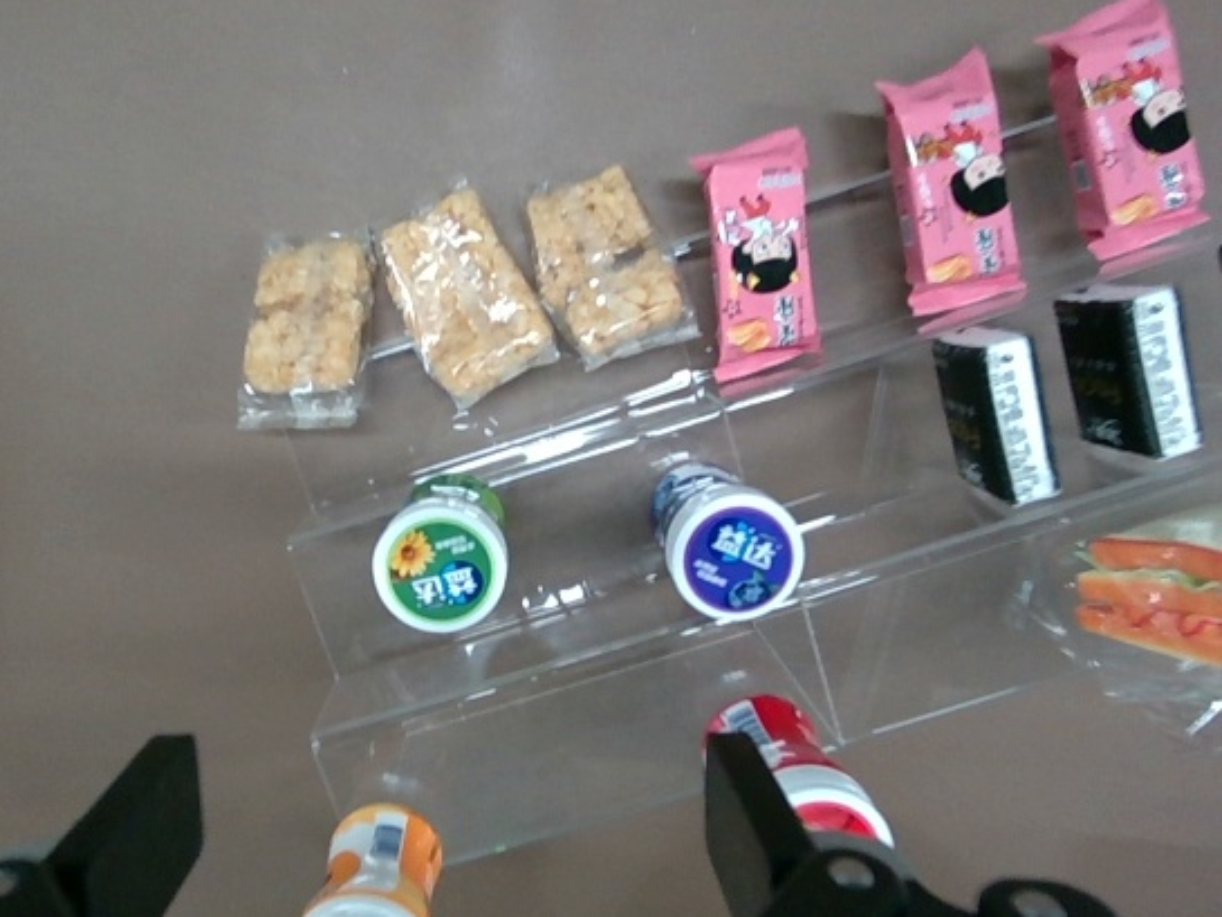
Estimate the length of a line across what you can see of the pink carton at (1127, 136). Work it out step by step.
True span ≈ 12.2 cm
Endpoints: (1100, 9), (1151, 243)
Span in pixels = √((1151 − 1100)² + (243 − 9)²) = 239 px
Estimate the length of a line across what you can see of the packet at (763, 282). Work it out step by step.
True span ≈ 11.5 cm
Endpoints: (747, 144), (773, 367)
Span in pixels = √((773 − 747)² + (367 − 144)²) = 225 px
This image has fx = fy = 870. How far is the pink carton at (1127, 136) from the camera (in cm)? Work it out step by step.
Depth = focal length × true span ÷ span in pixels = 870 × 12.2 ÷ 239 = 44.4 cm
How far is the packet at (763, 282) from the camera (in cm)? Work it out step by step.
Depth = focal length × true span ÷ span in pixels = 870 × 11.5 ÷ 225 = 44.5 cm
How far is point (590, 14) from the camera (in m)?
0.49
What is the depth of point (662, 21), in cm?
48.6
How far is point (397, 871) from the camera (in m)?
0.35
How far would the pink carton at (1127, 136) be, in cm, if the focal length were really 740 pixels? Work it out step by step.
Depth = focal length × true span ÷ span in pixels = 740 × 12.2 ÷ 239 = 37.8 cm
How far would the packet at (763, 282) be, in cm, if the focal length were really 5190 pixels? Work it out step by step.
Depth = focal length × true span ÷ span in pixels = 5190 × 11.5 ÷ 225 = 265.3 cm
